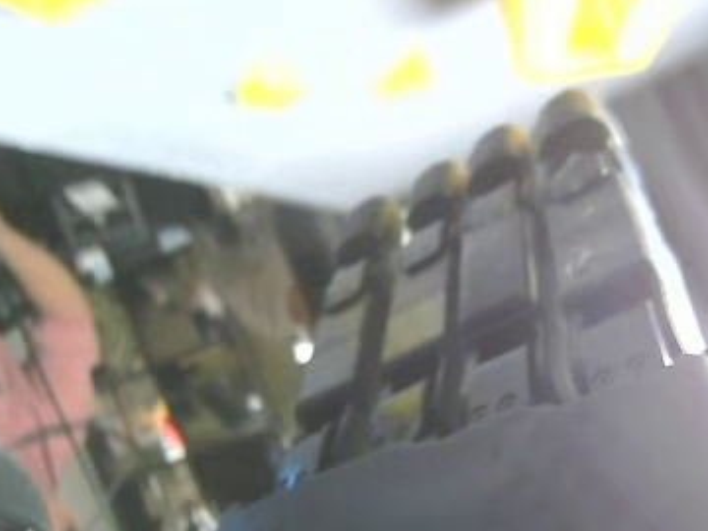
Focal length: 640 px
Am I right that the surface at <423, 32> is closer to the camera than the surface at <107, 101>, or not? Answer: No.
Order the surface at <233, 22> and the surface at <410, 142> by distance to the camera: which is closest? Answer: surface at <233, 22>
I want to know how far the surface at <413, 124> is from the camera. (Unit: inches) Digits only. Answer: 24.0
